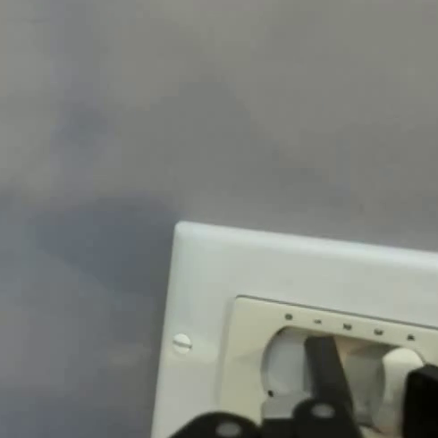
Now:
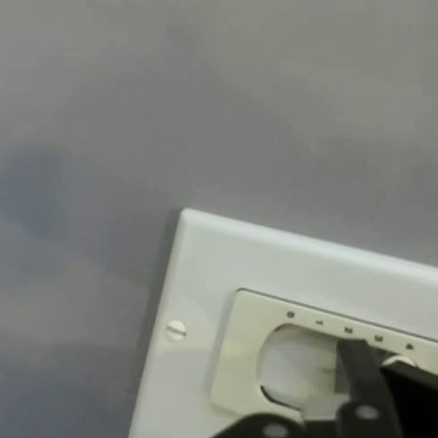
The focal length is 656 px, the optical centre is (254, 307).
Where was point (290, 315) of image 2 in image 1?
[288, 317]
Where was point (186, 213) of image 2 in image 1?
[180, 226]
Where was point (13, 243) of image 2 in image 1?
[27, 273]
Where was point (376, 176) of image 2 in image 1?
[363, 166]
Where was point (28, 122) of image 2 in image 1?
[28, 155]
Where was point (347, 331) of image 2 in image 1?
[346, 327]
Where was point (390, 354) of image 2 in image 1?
[391, 347]
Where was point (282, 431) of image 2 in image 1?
on the gripper
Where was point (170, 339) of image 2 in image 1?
[177, 352]
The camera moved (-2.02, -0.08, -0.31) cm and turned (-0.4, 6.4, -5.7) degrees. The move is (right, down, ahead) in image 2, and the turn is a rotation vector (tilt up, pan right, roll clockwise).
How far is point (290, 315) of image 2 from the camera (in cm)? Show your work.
Same point in image 1: (288, 317)
Lens distortion: small
Without the rotation = (288, 317) rotated by (0.4, -6.4, 5.7) degrees = (214, 312)
Shift in x = 214 - 290 = -76 px
Pixels from centre = 214 - 254 = -40 px
Depth = (focal length · move right - pixels from centre · move ahead) / shift = (656 · (-2.02) - (-40) · (-0.31)) / (-76) = (-1325.12 - 12.4) / (-76) = -1337.52 / (-76) = 17.6 cm
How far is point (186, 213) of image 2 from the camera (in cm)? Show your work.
Same point in image 1: (180, 226)
Lens distortion: small
Without the rotation = (180, 226) rotated by (0.4, -6.4, 5.7) degrees = (113, 209)
Shift in x = 113 - 186 = -73 px
Pixels from centre = 113 - 254 = -141 px
Depth = (focal length · move right - pixels from centre · move ahead) / shift = (656 · (-2.02) - (-141) · (-0.31)) / (-73) = (-1325.12 - 43.71) / (-73) = -1368.83 / (-73) = 18.8 cm
